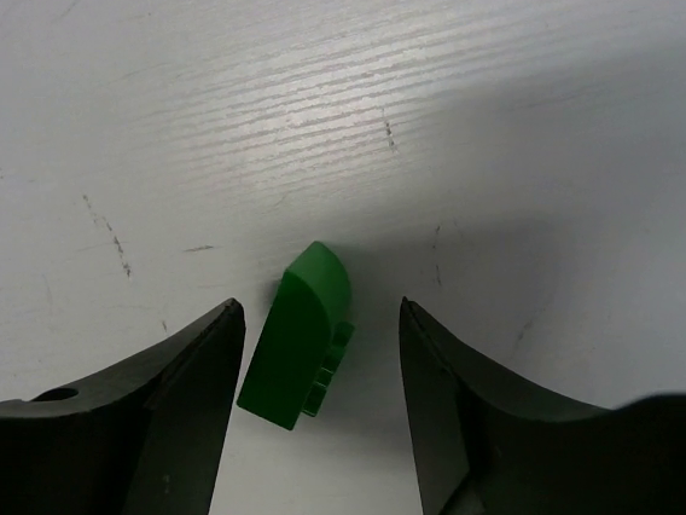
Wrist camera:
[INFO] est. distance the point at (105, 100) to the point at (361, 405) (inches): 5.3
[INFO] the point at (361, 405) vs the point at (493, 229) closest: point at (493, 229)
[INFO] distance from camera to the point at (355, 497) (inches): 7.1
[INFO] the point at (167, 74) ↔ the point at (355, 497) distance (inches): 6.5
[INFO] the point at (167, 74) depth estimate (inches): 5.9
